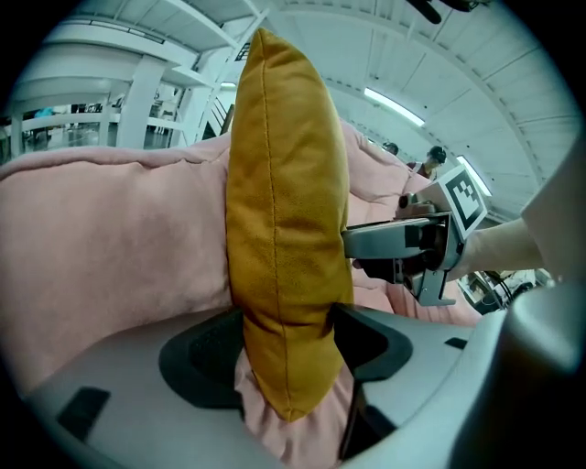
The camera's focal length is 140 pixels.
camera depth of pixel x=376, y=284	36 centimetres
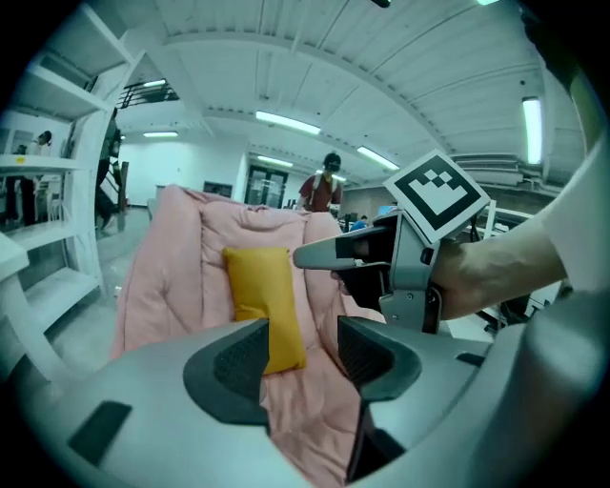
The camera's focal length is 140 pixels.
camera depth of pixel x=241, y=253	36 centimetres
